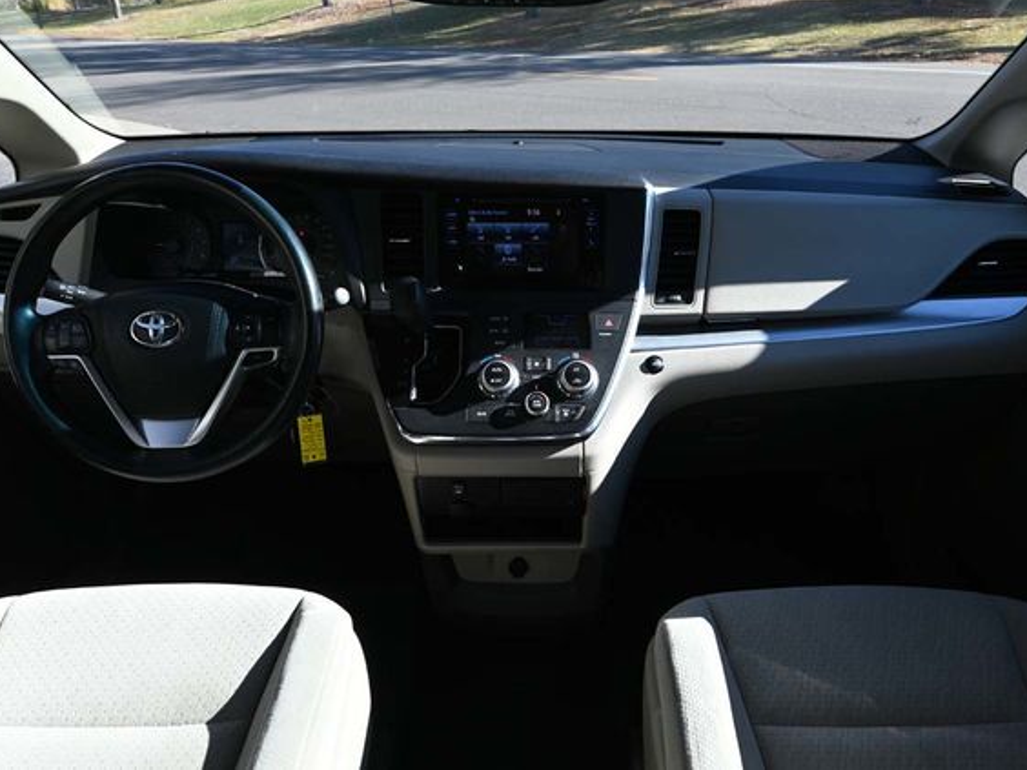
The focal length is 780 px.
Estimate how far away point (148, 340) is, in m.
0.907
